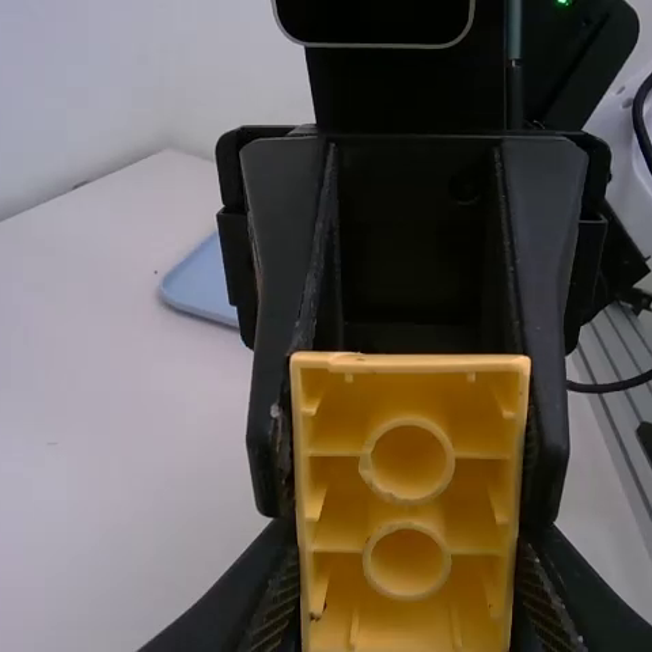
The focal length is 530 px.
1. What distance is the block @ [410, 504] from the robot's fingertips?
2.2 centimeters
